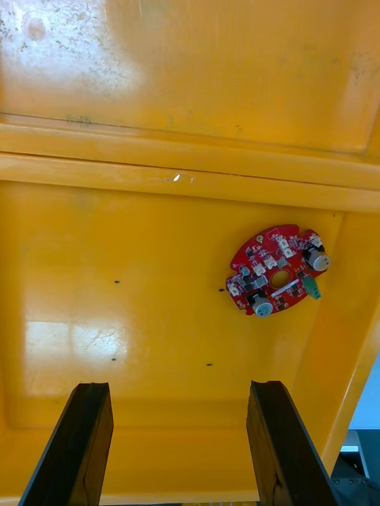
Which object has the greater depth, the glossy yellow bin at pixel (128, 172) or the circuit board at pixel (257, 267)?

The circuit board.

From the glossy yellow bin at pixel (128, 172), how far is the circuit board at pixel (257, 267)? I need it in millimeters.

141 mm.

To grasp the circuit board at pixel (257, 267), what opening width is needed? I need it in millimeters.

87 mm.

